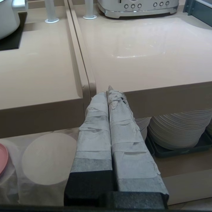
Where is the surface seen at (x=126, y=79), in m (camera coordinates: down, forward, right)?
(-0.059, 0.429, 0.046)

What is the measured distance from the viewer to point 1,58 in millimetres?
499

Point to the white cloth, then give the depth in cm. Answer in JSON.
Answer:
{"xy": [48, 157], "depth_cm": 73.1}

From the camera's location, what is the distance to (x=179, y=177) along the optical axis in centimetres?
79.0

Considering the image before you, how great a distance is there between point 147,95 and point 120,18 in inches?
17.49

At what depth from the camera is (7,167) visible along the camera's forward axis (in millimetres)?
679

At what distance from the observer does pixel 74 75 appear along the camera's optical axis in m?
0.439

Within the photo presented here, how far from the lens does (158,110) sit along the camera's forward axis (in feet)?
1.482

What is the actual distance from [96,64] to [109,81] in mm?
77

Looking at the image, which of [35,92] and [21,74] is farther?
[21,74]

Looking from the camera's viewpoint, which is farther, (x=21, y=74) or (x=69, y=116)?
(x=21, y=74)

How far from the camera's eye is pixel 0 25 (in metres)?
0.544

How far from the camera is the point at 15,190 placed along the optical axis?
2.136 feet

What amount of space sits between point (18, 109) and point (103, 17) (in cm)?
53.5

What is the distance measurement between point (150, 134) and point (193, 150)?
0.192 m

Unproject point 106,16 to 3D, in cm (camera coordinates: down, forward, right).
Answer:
(-35.0, 73.7, 0.3)

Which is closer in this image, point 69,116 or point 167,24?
point 69,116

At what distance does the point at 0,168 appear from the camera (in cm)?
66.4
